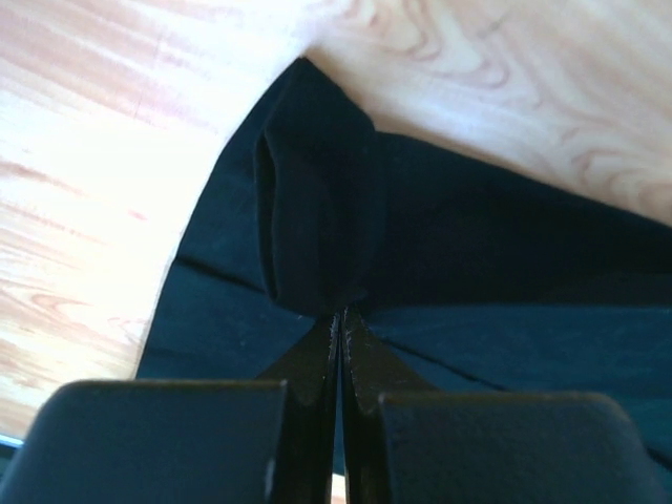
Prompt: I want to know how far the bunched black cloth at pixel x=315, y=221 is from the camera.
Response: 17.5 centimeters.

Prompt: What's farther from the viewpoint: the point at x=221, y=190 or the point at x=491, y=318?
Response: The point at x=491, y=318.

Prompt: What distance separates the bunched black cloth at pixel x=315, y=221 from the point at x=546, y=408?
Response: 14.8 centimeters.

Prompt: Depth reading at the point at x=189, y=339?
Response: 24.5 centimeters.

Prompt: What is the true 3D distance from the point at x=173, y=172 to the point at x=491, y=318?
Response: 17.9 centimeters.

